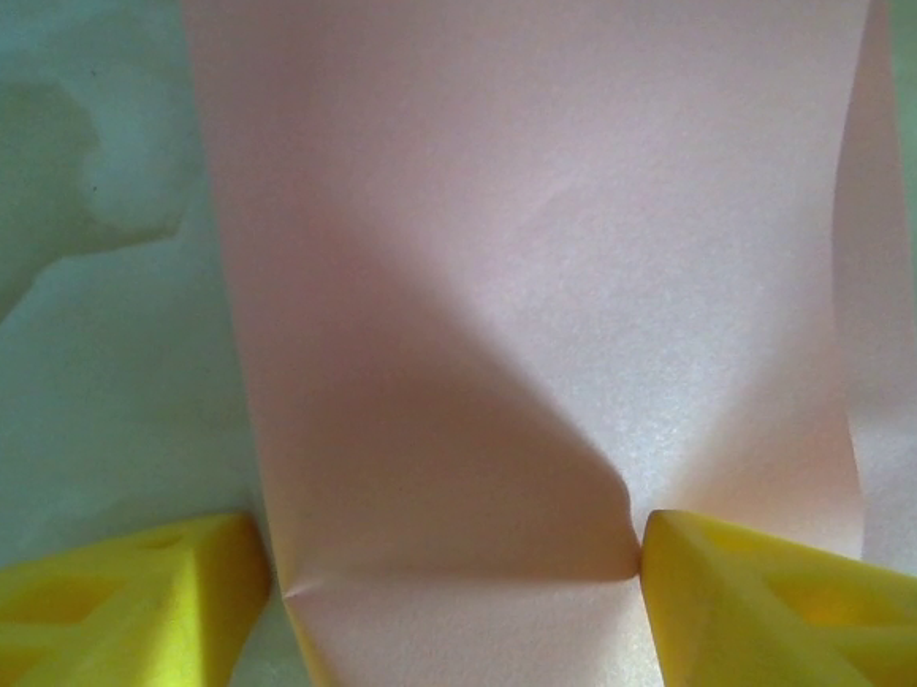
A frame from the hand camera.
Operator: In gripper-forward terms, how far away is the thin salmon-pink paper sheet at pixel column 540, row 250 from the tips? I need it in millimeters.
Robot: 14 millimeters
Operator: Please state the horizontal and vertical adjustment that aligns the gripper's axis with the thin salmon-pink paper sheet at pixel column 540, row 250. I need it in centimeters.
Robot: 1.4 centimeters to the right, then 4.1 centimeters up
